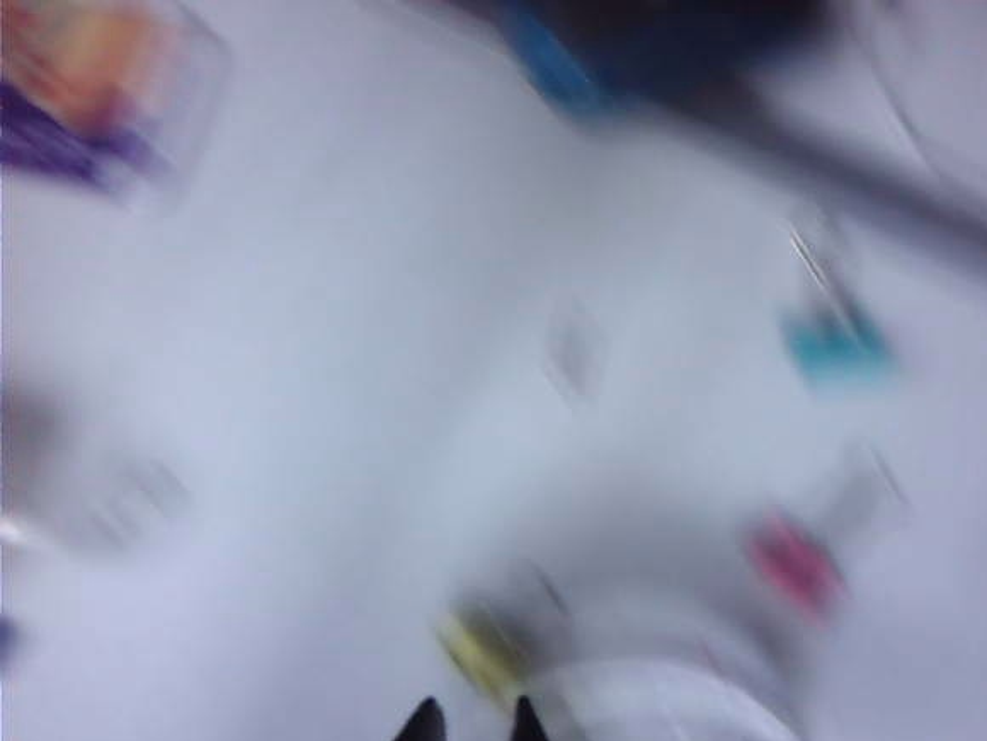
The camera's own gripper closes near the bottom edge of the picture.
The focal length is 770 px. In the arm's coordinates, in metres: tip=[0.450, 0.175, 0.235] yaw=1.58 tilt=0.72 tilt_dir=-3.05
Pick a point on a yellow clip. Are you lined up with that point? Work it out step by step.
Yellow clip: pixel (485, 648)
Going straight down, the gripper lands at: (564, 606)
Error right in the picture: about -0.023 m
Error up in the picture: about -0.013 m
Picture right, in the arm's axes = (cos(yaw), sin(yaw)) = (cos(1.58), sin(1.58)) = (-0.009, 1.000)
Picture up, in the arm's axes = (-sin(yaw), cos(yaw)) = (-1.000, -0.009)
Move = error right * picture right + error up * picture up = -0.023 * (-0.009, 1.000) + (-0.013) * (-1.000, -0.009) = (0.013, -0.023) m
Target = tip + move = (0.450, 0.175) + (0.013, -0.023) = (0.463, 0.152) m
Length of the move = sqrt(0.013^2 + (-0.023)^2) = 0.026 m
Lined up (within 0.02 m)? 0.026 >= 0.02, so no
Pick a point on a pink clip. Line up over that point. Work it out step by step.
Pink clip: pixel (793, 562)
Going straight down, the gripper lands at: (564, 606)
Error right in the picture: about 0.067 m
Error up in the picture: about 0.014 m
Picture right, in the arm's axes = (cos(yaw), sin(yaw)) = (cos(1.58), sin(1.58)) = (-0.009, 1.000)
Picture up, in the arm's axes = (-sin(yaw), cos(yaw)) = (-1.000, -0.009)
Move = error right * picture right + error up * picture up = 0.067 * (-0.009, 1.000) + 0.014 * (-1.000, -0.009) = (-0.015, 0.067) m
Target = tip + move = (0.450, 0.175) + (-0.015, 0.067) = (0.435, 0.242) m
Length of the move = sqrt((-0.015)^2 + 0.067^2) = 0.069 m
Lined up before moving (within 0.02 m)? 0.069 >= 0.02, so no
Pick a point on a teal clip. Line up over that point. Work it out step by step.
Teal clip: pixel (838, 346)
Going straight down, the gripper lands at: (564, 606)
Error right in the picture: about 0.083 m
Error up in the picture: about 0.080 m
Picture right, in the arm's axes = (cos(yaw), sin(yaw)) = (cos(1.58), sin(1.58)) = (-0.009, 1.000)
Picture up, in the arm's axes = (-sin(yaw), cos(yaw)) = (-1.000, -0.009)
Move = error right * picture right + error up * picture up = 0.083 * (-0.009, 1.000) + 0.080 * (-1.000, -0.009) = (-0.081, 0.082) m
Target = tip + move = (0.450, 0.175) + (-0.081, 0.082) = (0.369, 0.257) m
Length of the move = sqrt((-0.081)^2 + 0.082^2) = 0.115 m
Lined up before moving (within 0.02 m)? 0.115 >= 0.02, so no
